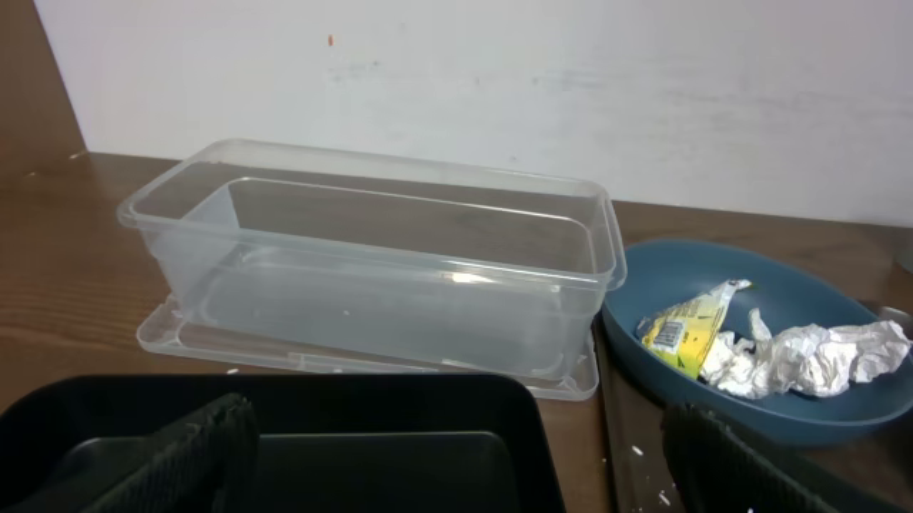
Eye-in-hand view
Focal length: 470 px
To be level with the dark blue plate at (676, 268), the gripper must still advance 11.9 in.
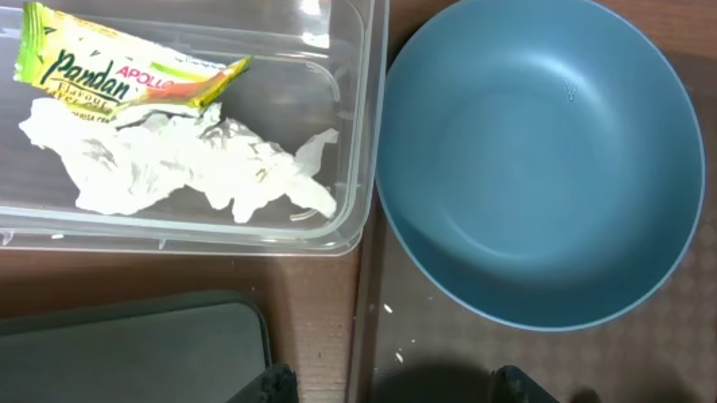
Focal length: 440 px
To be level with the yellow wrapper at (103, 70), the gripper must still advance 7.8 in.
